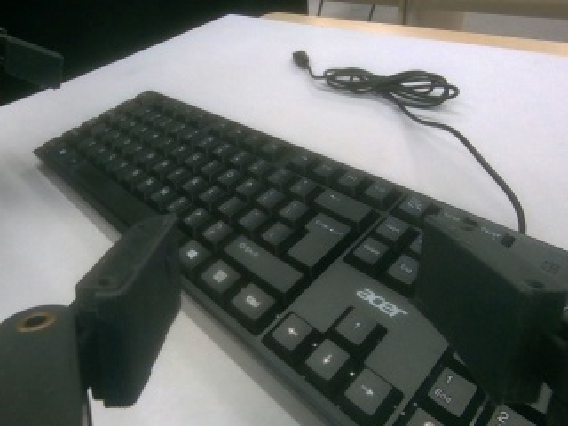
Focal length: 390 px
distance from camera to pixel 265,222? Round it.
0.22 m.
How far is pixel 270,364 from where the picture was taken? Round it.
0.16 m.
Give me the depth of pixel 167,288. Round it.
0.08 m.
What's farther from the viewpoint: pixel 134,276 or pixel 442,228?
Pixel 442,228.
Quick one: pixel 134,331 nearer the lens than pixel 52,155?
Yes.
